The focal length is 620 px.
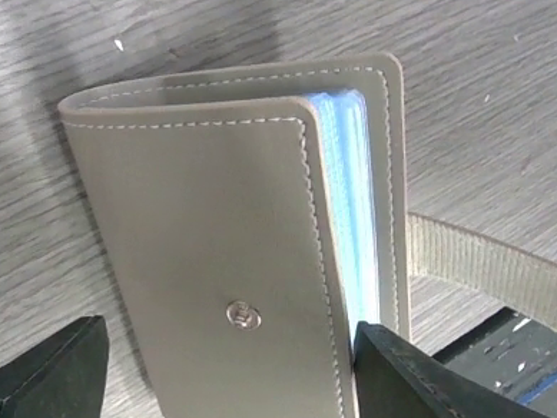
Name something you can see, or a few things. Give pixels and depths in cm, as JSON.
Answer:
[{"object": "card holder", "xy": [219, 256], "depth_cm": 14.8}, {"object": "credit cards", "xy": [352, 199], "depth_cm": 13.9}]

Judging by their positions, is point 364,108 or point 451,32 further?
point 451,32

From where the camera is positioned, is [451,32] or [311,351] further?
[451,32]

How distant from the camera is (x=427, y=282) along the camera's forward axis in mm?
259

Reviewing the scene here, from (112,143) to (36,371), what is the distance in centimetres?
6.3

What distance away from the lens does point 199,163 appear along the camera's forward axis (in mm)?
137

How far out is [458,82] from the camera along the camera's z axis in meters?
0.231

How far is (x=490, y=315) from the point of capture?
293 millimetres

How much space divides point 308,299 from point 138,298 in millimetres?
57

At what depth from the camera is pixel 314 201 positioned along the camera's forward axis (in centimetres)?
12.8

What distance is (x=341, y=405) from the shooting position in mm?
150

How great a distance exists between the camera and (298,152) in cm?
12.4

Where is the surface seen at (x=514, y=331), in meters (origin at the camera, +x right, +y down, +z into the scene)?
(0.116, 0.061, 0.307)

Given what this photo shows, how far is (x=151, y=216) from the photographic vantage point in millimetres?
154

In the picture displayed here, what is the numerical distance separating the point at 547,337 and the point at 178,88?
0.834 ft

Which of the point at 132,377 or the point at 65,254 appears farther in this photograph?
the point at 132,377

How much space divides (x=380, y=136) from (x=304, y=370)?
59 millimetres

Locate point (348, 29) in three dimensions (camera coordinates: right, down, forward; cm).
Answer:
(2.1, -5.5, 19.8)
